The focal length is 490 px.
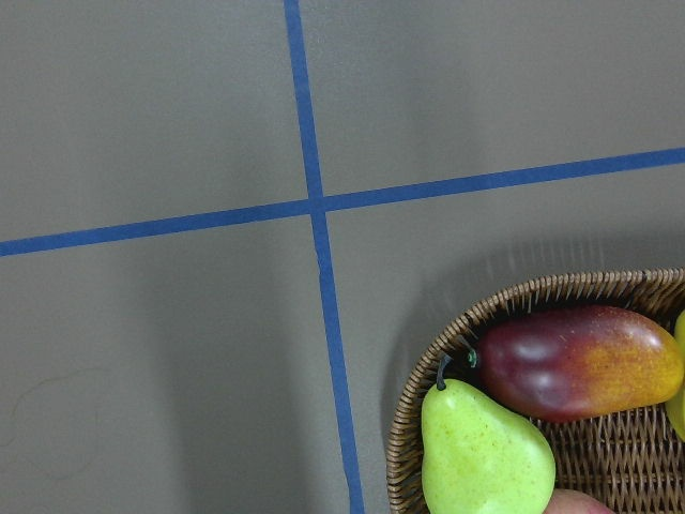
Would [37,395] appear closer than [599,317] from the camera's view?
No

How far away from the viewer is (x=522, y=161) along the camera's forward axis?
32.9 cm

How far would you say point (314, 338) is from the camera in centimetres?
33.7

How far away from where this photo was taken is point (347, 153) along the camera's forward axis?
0.333 metres

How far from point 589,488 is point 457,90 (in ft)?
0.892

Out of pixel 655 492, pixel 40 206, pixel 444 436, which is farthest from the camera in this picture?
pixel 40 206

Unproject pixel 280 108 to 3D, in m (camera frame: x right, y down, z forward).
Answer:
(-0.042, -0.099, 0.334)

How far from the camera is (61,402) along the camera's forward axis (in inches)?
13.54

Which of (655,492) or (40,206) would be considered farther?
(40,206)

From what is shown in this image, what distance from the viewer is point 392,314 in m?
0.334

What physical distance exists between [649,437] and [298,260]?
0.831 ft

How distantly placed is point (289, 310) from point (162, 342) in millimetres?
91

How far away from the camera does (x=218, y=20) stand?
13.17 inches

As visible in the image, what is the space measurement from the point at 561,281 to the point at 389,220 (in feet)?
0.372

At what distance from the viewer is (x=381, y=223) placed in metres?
0.333

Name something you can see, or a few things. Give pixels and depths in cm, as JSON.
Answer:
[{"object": "green pear", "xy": [482, 449], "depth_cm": 26.3}, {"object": "red-orange mango", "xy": [578, 359], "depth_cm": 26.7}]

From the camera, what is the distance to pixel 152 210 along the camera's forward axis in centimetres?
33.9

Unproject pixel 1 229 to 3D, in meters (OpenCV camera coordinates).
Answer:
(-0.238, -0.018, 0.343)
